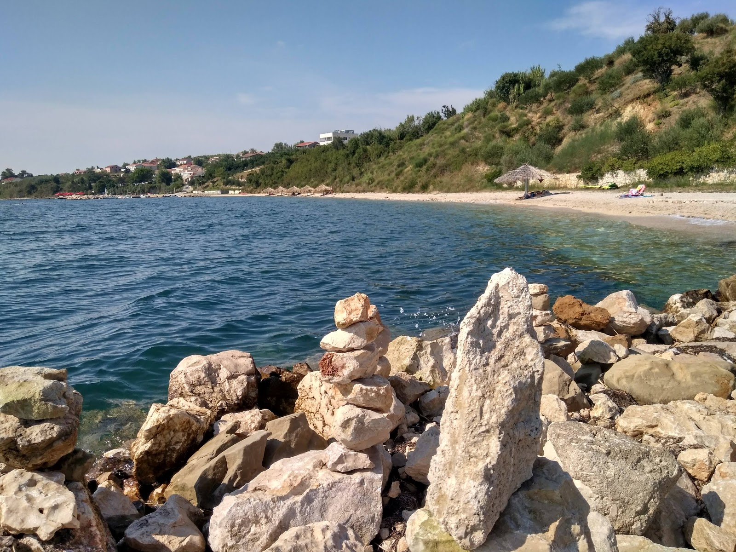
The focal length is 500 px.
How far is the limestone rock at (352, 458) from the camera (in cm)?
375.6
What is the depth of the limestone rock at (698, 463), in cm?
409.0
